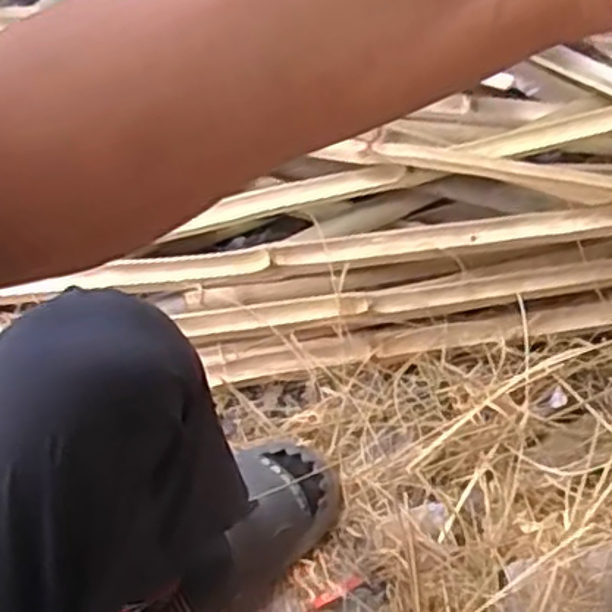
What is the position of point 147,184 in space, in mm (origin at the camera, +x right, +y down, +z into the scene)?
(-51, -39, 286)

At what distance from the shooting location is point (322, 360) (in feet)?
3.11

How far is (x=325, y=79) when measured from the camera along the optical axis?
0.831 ft

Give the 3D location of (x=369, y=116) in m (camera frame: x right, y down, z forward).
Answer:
(0.021, -0.059, 0.272)

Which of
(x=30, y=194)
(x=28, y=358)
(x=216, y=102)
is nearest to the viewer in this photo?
(x=216, y=102)

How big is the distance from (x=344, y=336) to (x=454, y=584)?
309 millimetres

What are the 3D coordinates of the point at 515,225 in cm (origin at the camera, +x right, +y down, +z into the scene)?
(24.3, -9.1, 94.8)

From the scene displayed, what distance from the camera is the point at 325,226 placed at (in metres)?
1.02

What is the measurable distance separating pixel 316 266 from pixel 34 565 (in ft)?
1.88

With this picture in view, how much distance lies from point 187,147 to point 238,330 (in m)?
0.69

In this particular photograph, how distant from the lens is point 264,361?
3.123ft

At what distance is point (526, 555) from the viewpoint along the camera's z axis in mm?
793

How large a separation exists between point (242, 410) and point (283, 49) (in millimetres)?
715

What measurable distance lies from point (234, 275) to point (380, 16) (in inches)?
29.28

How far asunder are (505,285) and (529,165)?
144 mm

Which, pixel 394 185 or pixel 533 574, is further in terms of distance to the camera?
pixel 394 185

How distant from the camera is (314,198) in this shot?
39.04 inches

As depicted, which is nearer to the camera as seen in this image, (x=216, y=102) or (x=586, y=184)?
(x=216, y=102)

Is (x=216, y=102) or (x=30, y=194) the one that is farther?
(x=30, y=194)

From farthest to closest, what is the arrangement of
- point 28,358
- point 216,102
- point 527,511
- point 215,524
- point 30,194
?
point 527,511 > point 215,524 > point 28,358 > point 30,194 > point 216,102

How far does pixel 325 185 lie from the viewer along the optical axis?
3.234 feet

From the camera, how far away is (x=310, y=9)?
0.797ft

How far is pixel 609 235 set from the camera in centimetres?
93.5
